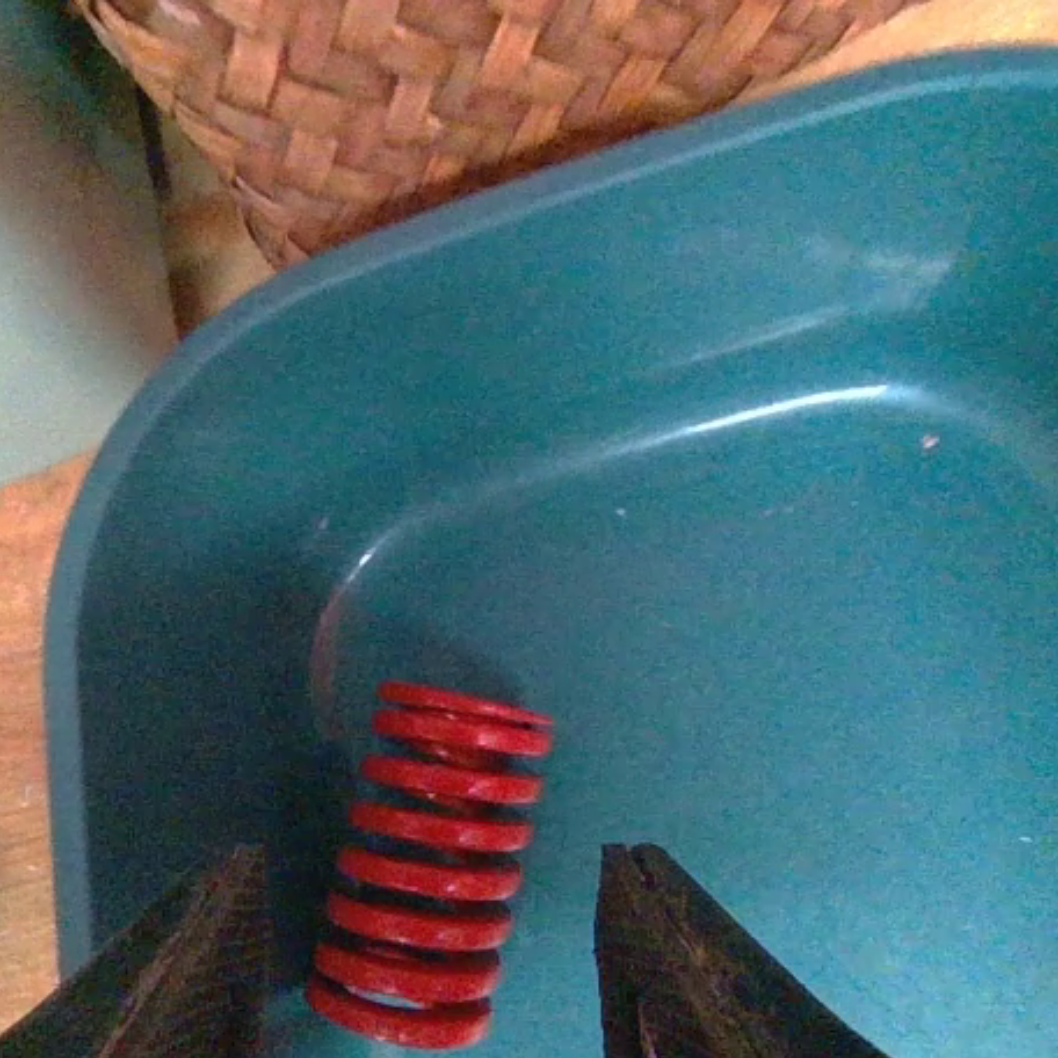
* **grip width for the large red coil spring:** 1.1 inches
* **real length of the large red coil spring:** 2.0 inches
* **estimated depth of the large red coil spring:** 5.1 inches
